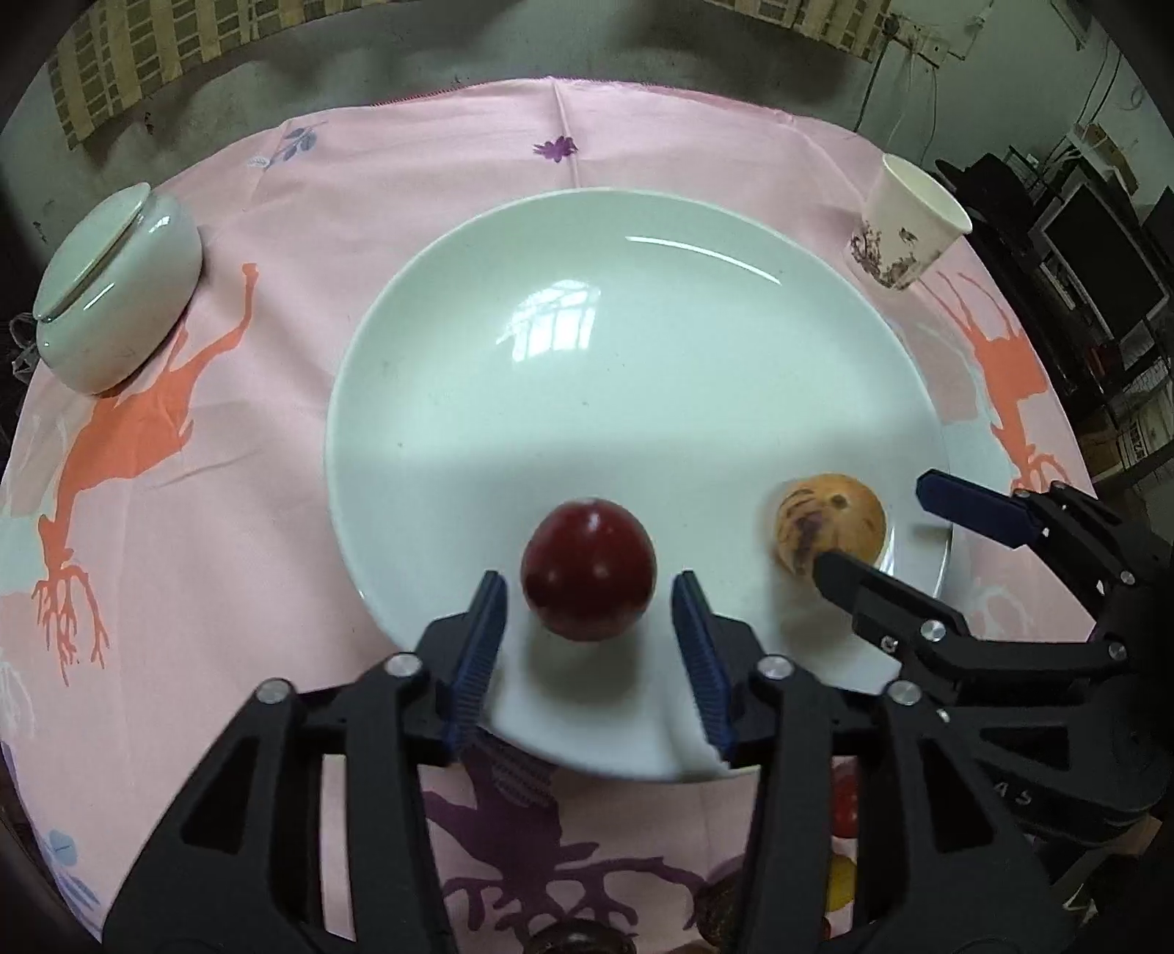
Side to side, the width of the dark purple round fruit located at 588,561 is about 1.4 inches.
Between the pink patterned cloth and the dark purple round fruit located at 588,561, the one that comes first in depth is the dark purple round fruit.
